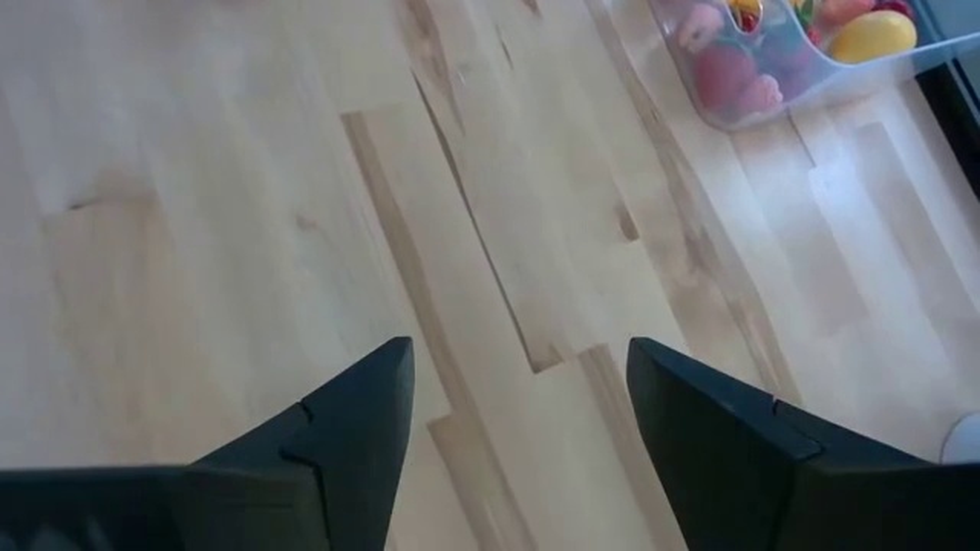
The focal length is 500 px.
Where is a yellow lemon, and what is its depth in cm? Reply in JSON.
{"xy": [876, 35], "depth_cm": 30.2}
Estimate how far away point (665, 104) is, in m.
0.299
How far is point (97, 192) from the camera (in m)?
0.213
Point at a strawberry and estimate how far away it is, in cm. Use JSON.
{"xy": [723, 61], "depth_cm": 27.6}
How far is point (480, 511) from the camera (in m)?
0.225
